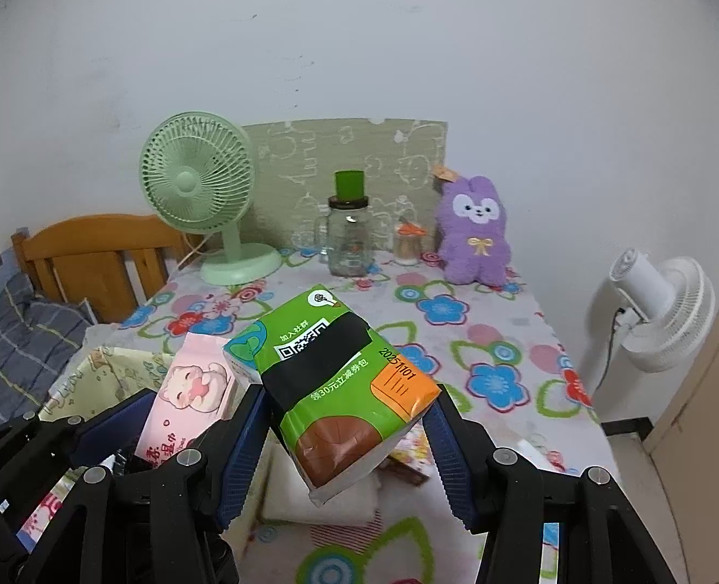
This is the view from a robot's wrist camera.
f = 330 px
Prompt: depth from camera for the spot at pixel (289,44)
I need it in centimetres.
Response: 53.0 centimetres from the camera.

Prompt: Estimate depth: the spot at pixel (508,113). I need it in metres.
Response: About 0.560 metres from the camera.

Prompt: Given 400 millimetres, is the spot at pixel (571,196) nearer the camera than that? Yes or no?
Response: No

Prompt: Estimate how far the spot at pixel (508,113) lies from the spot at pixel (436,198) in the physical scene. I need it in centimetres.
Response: I get 24.6 centimetres.

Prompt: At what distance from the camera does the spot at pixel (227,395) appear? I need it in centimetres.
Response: It's roughly 13.5 centimetres from the lens.

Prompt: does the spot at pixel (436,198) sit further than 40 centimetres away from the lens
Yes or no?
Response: Yes

